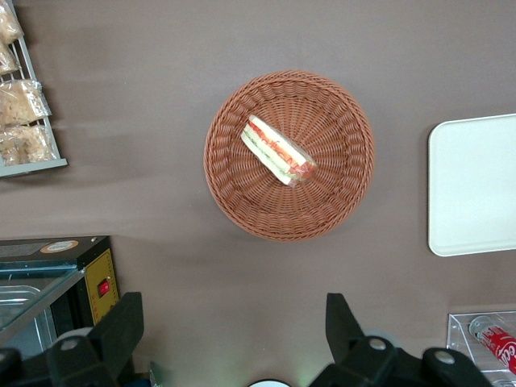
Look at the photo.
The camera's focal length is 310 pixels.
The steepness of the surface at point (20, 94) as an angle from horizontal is 17°.
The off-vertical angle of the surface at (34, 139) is 74°.
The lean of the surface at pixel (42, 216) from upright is 90°.
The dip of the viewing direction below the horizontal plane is 78°.
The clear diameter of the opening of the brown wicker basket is 0.276 meters.
